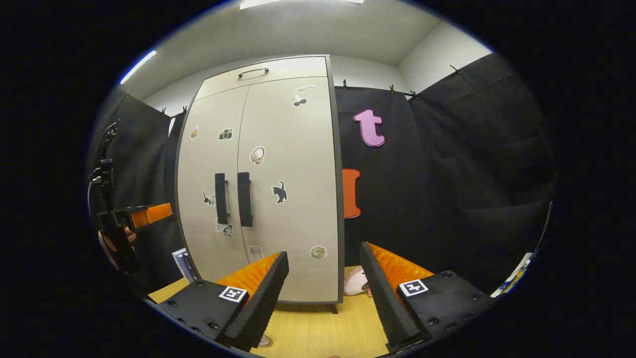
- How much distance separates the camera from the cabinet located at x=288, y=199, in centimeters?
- 39.1cm
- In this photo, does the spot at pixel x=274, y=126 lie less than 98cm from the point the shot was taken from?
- Yep
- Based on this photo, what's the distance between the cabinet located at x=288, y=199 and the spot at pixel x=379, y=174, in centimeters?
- 76.2cm
